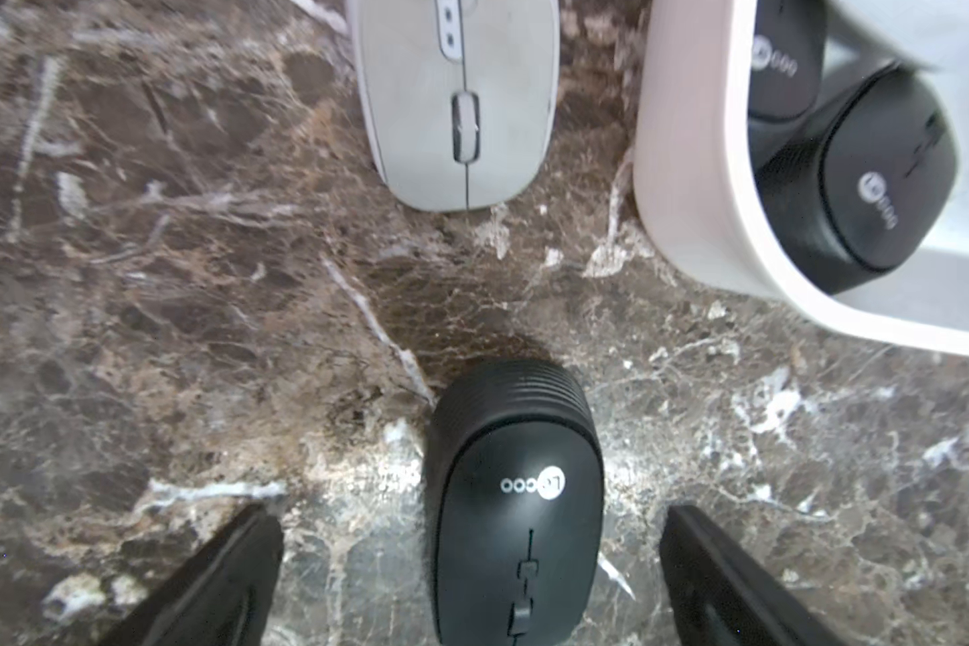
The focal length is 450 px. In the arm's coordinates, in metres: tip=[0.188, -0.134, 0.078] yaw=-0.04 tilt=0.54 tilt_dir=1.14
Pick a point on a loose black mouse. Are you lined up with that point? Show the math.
Loose black mouse: at (513, 520)
Spot straight below the gripper: (438, 450)
Error right in the image ≈ 0.022 m
Error up in the image ≈ -0.018 m
Image right, in the arm's axes = (cos(yaw), sin(yaw)) = (cos(-0.04), sin(-0.04)) = (0.999, -0.040)
Image up, in the arm's axes = (-sin(yaw), cos(yaw)) = (0.040, 0.999)
Move = error right · image right + error up · image up = 0.022 · (0.999, -0.040) + (-0.018) · (0.040, 0.999) = (0.021, -0.019) m
Target = tip + move = (0.188, -0.134) + (0.021, -0.019) = (0.209, -0.153) m
Distance to move = √(0.021² + (-0.019)²) = 0.028 m
Lined up (within 0.02 m)? 0.028 ≥ 0.02, so no
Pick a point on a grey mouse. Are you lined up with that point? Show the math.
Grey mouse: at (455, 53)
Spot straight below the gripper: (438, 450)
Error right in the image ≈ 0.003 m
Error up in the image ≈ 0.108 m
Image right, in the arm's axes = (cos(yaw), sin(yaw)) = (cos(-0.04), sin(-0.04)) = (0.999, -0.040)
Image up, in the arm's axes = (-sin(yaw), cos(yaw)) = (0.040, 0.999)
Move = error right · image right + error up · image up = 0.003 · (0.999, -0.040) + 0.108 · (0.040, 0.999) = (0.007, 0.108) m
Target = tip + move = (0.188, -0.134) + (0.007, 0.108) = (0.195, -0.026) m
Distance to move = √(0.007² + 0.108²) = 0.108 m
Lined up (within 0.02 m)? 0.108 ≥ 0.02, so no
